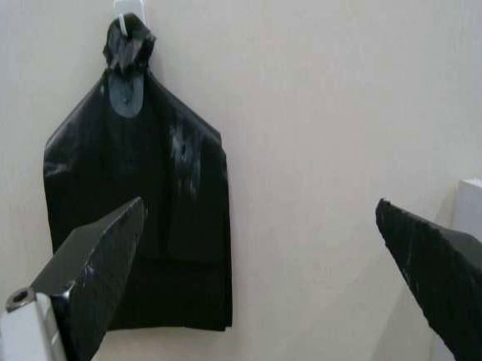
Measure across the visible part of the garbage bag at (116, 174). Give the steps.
Actual span ≈ 30.1 cm
Opposite edges: (43, 177), (226, 170)
Span in pixels = √((226 - 43)² + (177 - 170)²) = 183 px
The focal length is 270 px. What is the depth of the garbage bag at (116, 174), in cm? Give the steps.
Depth = focal length × actual span / span in pixels = 270 × 30.1 / 183 = 44.4 cm
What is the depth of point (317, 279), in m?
0.495
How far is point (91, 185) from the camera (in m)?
0.458
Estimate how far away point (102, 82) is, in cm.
42.3
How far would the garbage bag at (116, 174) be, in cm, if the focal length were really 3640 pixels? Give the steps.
Depth = focal length × actual span / span in pixels = 3640 × 30.1 / 183 = 598.7 cm
